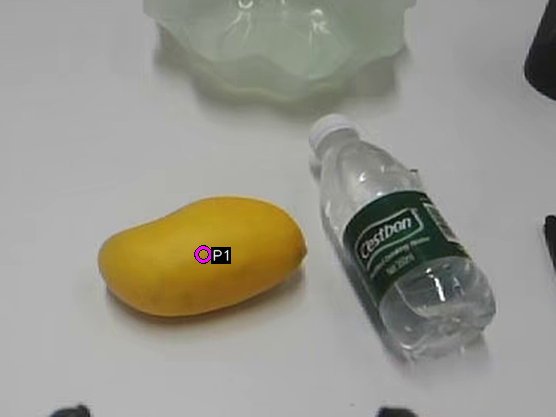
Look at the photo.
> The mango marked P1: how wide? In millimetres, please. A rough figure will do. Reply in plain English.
Looks like 62 mm.
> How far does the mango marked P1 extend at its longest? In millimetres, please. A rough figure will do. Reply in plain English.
It's 113 mm long.
